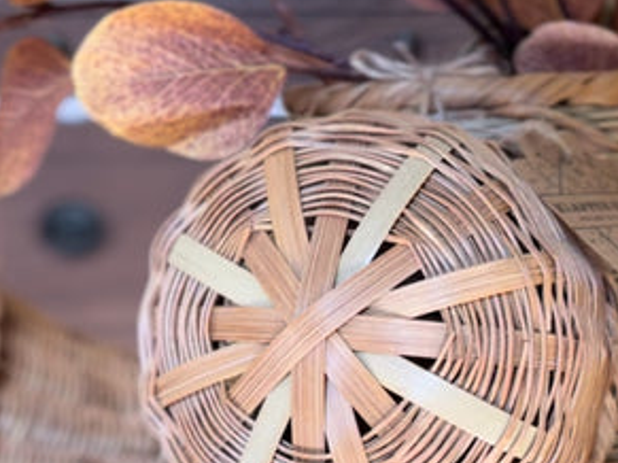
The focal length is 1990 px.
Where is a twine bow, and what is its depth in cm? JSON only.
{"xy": [423, 73], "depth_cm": 61.6}
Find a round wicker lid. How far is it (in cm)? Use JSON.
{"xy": [379, 349], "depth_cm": 53.9}
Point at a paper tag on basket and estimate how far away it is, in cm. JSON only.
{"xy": [616, 213], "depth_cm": 58.2}
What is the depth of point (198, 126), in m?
0.604
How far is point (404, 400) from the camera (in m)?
0.539
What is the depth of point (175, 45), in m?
0.589
